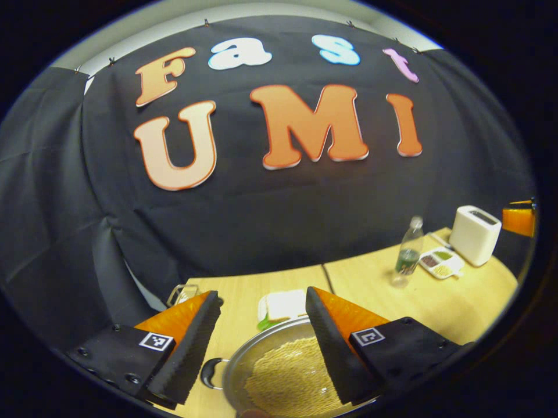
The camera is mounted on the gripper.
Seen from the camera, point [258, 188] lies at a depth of 53 cm.
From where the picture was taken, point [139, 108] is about 40 cm away.
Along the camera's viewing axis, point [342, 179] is 53 cm out.
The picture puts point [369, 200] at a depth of 56 cm.
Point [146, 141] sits 43 cm from the camera.
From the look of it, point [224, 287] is 56 cm from the camera.
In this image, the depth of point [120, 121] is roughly 41 cm.
